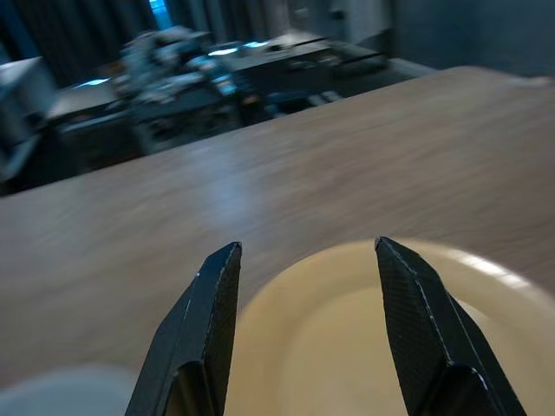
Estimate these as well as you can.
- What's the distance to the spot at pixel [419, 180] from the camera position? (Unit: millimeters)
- Around 346 mm
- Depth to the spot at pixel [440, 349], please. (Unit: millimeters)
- Around 68 mm
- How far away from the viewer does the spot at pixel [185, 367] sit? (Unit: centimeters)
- Around 6.4 cm
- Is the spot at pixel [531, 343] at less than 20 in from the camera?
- Yes
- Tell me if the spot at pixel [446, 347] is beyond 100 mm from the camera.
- No
